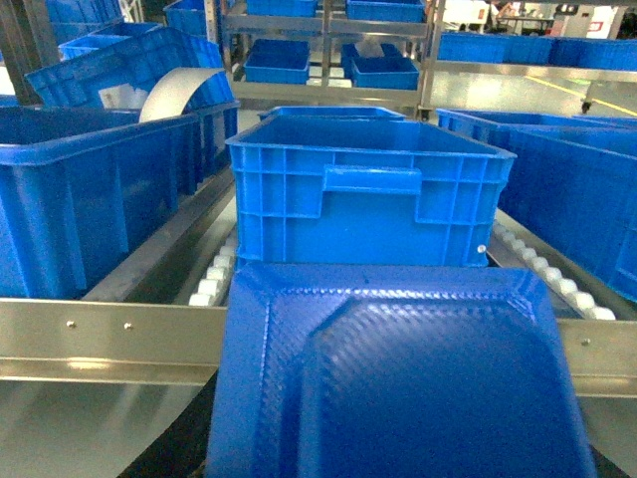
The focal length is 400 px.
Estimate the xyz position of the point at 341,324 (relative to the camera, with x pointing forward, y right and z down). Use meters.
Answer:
(0.073, 0.003, 0.014)

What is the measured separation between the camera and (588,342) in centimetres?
42.0

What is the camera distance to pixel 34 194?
35.7 centimetres

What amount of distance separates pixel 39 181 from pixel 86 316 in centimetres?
13.4

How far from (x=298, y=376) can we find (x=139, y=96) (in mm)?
885

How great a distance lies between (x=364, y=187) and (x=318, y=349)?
36.3 centimetres

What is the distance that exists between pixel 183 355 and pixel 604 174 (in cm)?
55.3

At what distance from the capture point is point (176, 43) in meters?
0.798

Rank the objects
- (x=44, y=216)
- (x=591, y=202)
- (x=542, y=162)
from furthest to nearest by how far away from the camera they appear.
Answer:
(x=542, y=162) > (x=591, y=202) > (x=44, y=216)

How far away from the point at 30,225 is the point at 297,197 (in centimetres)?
25.3

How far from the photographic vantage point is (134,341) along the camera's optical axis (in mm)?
409

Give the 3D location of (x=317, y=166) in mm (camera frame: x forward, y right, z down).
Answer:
(425, -11, -87)

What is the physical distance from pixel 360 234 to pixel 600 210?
0.324 meters

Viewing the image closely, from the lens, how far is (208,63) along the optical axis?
996 mm

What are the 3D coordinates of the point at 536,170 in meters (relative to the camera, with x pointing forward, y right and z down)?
(0.678, 0.355, -0.133)

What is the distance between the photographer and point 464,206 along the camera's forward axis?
0.447 meters

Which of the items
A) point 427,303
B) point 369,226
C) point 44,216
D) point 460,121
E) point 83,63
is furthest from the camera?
point 460,121

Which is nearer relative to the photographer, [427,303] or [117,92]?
[427,303]

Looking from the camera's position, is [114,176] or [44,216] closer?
[44,216]

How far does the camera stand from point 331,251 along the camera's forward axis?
0.471 meters

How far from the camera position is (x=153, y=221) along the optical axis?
0.612m

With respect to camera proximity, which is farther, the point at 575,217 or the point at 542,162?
the point at 542,162

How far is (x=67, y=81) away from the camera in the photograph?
78.7cm
